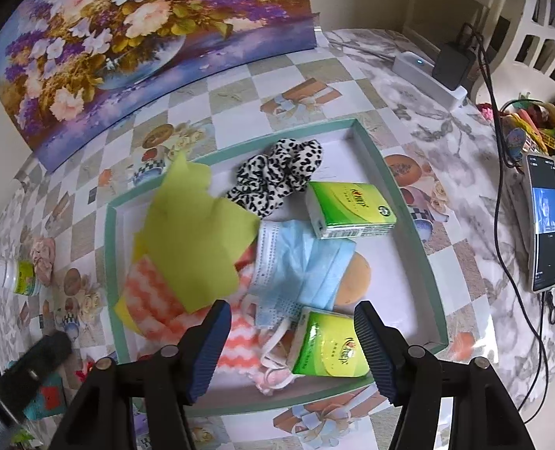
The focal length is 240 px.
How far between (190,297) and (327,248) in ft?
0.342

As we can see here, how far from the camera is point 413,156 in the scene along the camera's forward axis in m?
0.224

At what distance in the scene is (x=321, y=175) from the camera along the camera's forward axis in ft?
0.747

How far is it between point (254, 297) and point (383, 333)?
4.27 inches

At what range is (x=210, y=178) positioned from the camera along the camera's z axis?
0.235 meters

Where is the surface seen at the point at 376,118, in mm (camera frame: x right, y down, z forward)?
(116, -130, 248)

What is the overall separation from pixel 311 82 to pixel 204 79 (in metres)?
0.169

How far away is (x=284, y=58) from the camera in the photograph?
1.007ft

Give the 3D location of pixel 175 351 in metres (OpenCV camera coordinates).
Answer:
(-0.037, 0.044, 0.071)

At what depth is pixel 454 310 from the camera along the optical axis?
0.166 m

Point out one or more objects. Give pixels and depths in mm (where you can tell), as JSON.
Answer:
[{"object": "yellow-green cloth", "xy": [196, 235], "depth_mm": 183}, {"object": "flower painting", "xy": [130, 44]}, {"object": "blue face mask", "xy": [302, 266], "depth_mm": 170}, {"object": "orange-and-white zigzag cloth", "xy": [149, 297], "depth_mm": 150}, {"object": "phone", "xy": [545, 224]}, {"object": "leopard-print scrunchie", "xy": [278, 173], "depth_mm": 203}]

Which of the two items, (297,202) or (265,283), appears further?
(297,202)

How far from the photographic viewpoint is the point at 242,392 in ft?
0.555

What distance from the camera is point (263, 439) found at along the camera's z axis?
0.151 m

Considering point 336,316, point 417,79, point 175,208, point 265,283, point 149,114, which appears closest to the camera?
point 336,316

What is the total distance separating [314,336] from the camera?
14.0 cm

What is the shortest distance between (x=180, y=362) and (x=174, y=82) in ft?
1.291

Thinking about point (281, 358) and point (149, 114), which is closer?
point (281, 358)
